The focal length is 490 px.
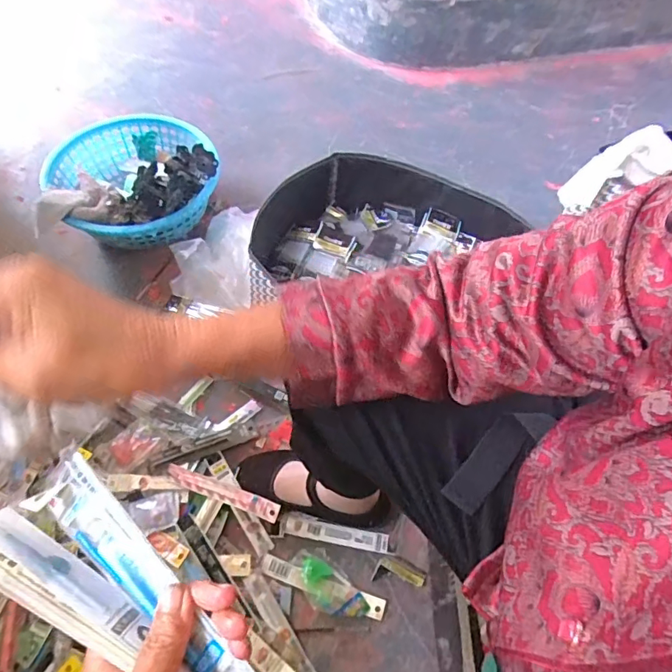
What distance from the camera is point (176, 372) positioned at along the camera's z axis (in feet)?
0.814

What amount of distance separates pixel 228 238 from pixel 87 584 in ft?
2.491

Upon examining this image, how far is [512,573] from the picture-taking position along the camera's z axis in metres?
0.257

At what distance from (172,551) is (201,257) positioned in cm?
48.3

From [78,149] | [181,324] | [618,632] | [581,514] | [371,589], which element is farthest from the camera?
[78,149]

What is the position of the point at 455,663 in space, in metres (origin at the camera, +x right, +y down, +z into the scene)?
(0.131, 0.358, 0.532)

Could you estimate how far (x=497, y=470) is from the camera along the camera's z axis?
1.198 ft

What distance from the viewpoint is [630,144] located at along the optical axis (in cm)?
89.9

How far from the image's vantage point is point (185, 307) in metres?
0.910

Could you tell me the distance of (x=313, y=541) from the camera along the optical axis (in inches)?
27.60

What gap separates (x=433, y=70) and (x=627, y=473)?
1387 millimetres

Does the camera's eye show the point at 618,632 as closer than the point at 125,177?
Yes

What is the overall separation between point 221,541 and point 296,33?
1.386 meters

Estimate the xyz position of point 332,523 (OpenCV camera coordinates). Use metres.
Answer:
(-0.006, 0.275, 0.712)

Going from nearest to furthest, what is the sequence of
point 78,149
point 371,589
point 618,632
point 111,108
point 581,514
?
point 618,632, point 581,514, point 371,589, point 78,149, point 111,108

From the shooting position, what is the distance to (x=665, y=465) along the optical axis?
181 mm

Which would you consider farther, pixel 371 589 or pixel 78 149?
pixel 78 149

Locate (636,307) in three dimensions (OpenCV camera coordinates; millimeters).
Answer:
(132, -12, 214)

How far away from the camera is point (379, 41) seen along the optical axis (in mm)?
1302

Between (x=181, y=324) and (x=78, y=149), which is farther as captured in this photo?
(x=78, y=149)

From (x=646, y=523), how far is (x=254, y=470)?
59.9cm

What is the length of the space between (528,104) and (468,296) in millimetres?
1241

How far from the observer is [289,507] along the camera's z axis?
0.700 meters
